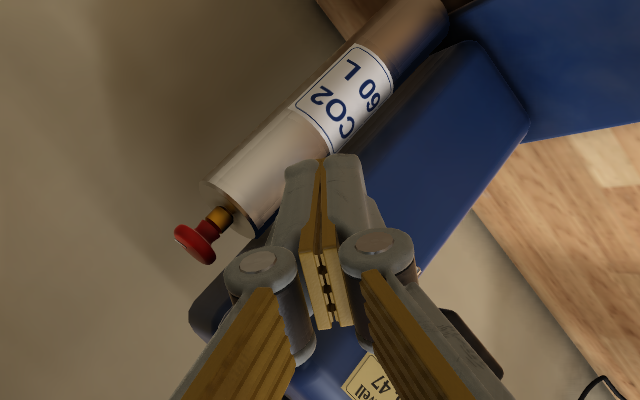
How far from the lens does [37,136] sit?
44.9 cm

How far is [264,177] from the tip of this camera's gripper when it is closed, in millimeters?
199

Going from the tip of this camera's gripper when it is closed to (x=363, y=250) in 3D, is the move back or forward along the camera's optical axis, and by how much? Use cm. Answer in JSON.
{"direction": "back", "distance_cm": 5.1}

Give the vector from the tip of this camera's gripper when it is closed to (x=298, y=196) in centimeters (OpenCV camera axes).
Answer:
(-0.9, -0.4, -1.7)

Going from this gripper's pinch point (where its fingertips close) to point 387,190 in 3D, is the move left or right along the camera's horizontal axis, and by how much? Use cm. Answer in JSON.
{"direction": "right", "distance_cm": 4.5}

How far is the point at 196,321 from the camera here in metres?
0.37

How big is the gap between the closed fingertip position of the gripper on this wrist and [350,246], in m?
0.05

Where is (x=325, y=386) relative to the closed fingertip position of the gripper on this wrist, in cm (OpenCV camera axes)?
(0.0, 7.7, 6.6)

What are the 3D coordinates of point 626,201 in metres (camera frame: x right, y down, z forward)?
(0.276, 0.001, 0.498)

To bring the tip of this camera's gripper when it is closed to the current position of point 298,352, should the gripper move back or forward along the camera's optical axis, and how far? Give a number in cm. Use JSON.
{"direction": "back", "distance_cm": 4.2}

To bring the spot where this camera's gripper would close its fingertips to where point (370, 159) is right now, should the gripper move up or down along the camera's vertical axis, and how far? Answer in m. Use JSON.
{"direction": "up", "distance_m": 0.032}

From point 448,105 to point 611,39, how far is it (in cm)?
11.7

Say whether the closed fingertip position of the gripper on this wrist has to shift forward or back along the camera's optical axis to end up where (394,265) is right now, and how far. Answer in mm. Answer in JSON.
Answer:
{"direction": "back", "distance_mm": 55}

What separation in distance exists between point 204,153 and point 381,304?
43.0 cm

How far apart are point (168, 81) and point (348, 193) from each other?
15.51 inches

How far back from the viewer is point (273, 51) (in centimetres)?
55.4

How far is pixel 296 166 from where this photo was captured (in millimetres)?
175

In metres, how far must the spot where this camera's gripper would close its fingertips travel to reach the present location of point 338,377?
0.10

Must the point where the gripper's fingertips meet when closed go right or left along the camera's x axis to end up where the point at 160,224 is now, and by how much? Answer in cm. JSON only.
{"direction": "left", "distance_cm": 14.4}

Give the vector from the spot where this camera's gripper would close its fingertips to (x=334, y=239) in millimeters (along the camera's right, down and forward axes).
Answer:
(1, 6, -41)
